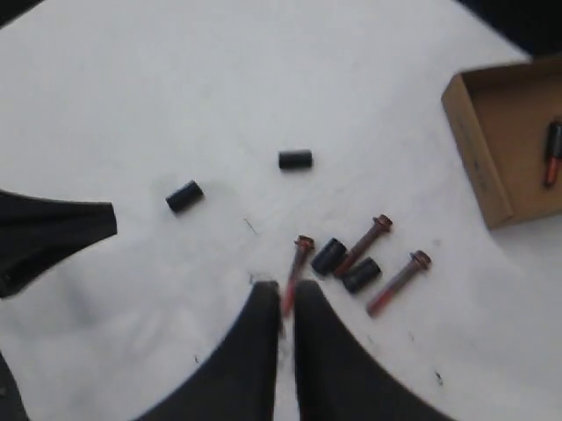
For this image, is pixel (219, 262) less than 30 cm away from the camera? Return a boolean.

false

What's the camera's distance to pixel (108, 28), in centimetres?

The camera is 51.2 cm from pixel (108, 28).

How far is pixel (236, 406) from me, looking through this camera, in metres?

Maybe 0.063 m.

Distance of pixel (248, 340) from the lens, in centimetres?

Approximately 8.3 cm.

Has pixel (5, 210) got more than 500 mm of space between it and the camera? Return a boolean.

false

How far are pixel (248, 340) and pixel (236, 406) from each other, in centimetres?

Around 2.0 cm, point to point.

